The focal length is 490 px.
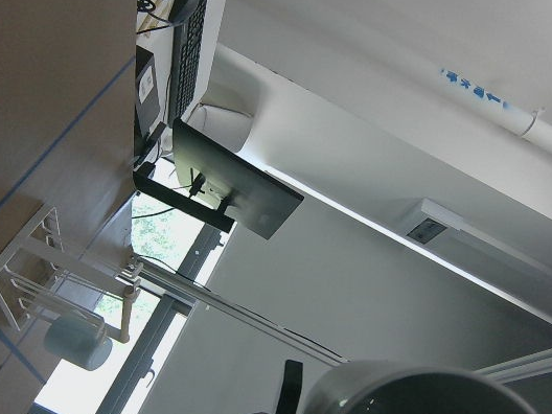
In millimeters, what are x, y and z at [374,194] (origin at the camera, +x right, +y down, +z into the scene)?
(567, -69, 2799)

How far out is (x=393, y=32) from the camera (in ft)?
8.436

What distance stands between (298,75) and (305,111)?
19.1 cm

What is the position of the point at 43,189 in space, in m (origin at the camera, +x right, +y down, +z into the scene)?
(-0.318, -0.024, 0.662)

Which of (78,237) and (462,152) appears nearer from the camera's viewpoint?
(78,237)

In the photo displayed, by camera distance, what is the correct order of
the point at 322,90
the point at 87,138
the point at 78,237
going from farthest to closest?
the point at 322,90
the point at 78,237
the point at 87,138

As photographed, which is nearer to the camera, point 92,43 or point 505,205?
point 92,43

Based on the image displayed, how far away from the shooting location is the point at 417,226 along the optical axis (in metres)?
2.747

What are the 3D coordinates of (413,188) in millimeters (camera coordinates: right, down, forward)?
(734, -97, 2608)

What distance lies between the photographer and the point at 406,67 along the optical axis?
2439 millimetres

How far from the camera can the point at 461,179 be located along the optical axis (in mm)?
2407

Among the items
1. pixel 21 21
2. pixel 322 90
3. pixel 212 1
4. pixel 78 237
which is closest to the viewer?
pixel 21 21

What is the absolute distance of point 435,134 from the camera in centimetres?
239.9

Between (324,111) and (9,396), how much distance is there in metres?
1.851

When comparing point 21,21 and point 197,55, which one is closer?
point 21,21

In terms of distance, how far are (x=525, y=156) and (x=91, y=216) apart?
7.389ft

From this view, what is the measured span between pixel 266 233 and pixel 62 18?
2.974 feet

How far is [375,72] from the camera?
245.6cm

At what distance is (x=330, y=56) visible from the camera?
7.985 feet

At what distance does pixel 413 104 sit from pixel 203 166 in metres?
1.614

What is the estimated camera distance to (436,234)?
8.976 ft

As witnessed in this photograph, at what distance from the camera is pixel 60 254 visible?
0.657 metres

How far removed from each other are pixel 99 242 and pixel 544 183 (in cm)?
221.4
